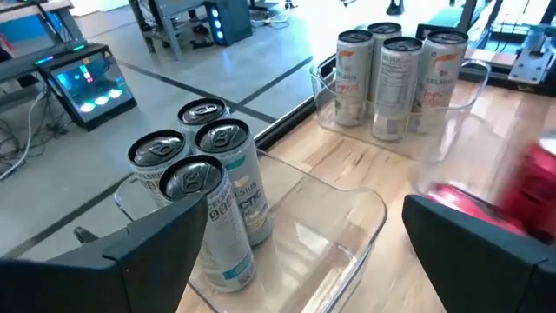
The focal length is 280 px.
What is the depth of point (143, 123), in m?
2.223
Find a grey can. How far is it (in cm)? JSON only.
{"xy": [205, 109], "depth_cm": 32.1}
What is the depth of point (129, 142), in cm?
206.1
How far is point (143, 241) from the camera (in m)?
0.067
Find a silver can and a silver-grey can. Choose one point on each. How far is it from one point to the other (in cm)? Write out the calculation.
Silver can: pixel (224, 142), depth ~ 27.4 cm
Silver-grey can: pixel (354, 52), depth ~ 43.5 cm
Offset in the image plane ~ 22.4 cm
Depth offset = 43.5 - 27.4 = 16.1 cm
Straight-line distance = sqrt(offset in the image plane**2 + depth offset**2) = sqrt(22.4**2 + 16.1**2) = 27.6 cm
